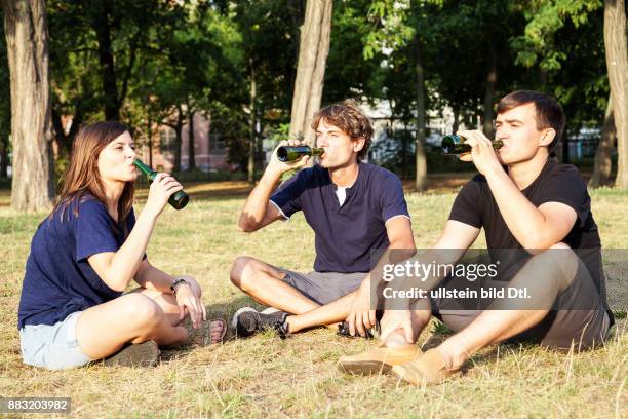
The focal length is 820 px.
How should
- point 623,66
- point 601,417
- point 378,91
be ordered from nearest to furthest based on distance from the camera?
point 601,417, point 623,66, point 378,91

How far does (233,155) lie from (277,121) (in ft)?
19.2

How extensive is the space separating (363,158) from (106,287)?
6.69 ft

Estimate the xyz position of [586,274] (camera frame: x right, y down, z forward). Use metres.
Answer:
(1.33, 0.32, 4.02)

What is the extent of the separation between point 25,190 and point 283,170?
444 inches

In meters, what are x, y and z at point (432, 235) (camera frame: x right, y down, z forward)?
(1.51, 0.33, 10.47)

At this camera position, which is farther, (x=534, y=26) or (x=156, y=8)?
(x=156, y=8)

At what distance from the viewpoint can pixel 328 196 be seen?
5.34 m

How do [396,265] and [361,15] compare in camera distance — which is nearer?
[396,265]

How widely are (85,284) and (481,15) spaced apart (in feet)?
68.9

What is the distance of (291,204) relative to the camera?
18.1 ft

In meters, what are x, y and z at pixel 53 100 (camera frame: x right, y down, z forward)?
(-9.14, -3.84, 28.80)

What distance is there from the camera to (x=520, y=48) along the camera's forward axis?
69.8 ft

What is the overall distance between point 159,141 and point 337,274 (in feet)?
152

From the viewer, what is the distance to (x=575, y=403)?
352 cm

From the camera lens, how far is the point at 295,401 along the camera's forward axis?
3.69 m

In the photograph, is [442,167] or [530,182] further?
[442,167]

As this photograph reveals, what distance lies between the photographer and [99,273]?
13.7ft

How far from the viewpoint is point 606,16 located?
18.4 meters

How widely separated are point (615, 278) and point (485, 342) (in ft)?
12.4

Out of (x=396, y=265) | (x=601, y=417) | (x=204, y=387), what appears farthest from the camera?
(x=396, y=265)

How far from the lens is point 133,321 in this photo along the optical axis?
14.0 ft

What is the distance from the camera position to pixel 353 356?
4023 mm
